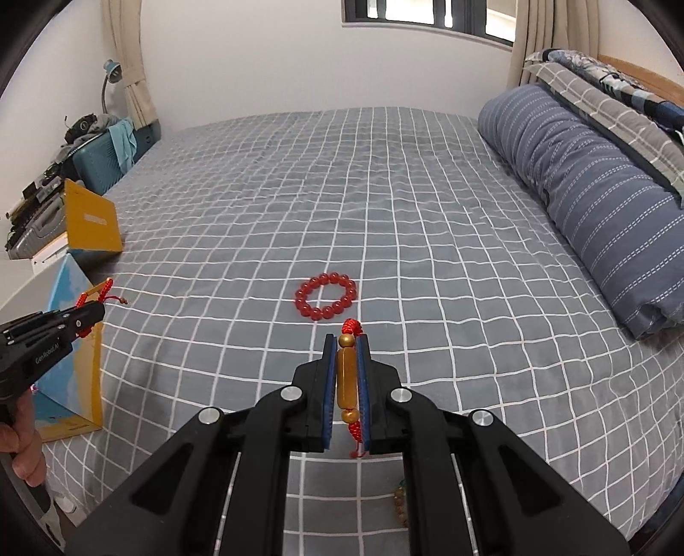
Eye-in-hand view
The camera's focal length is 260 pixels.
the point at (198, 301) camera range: 31.2 cm
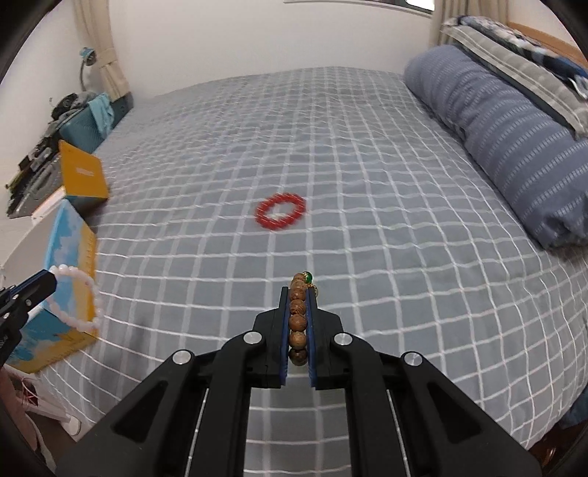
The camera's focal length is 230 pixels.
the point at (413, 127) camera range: 53.1 cm
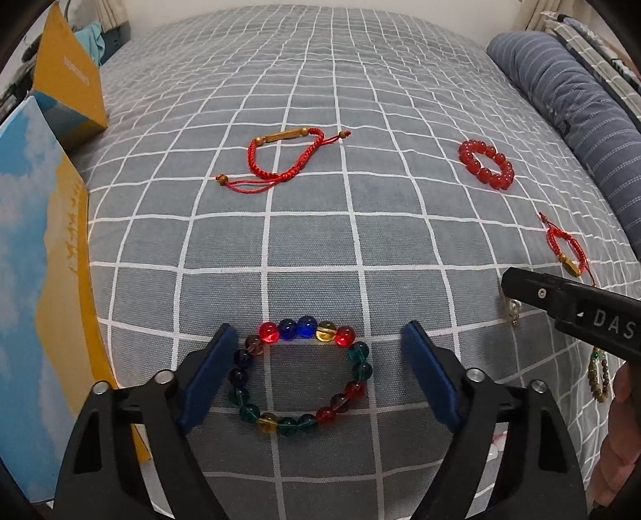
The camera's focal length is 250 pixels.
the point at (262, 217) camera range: 14.1 cm
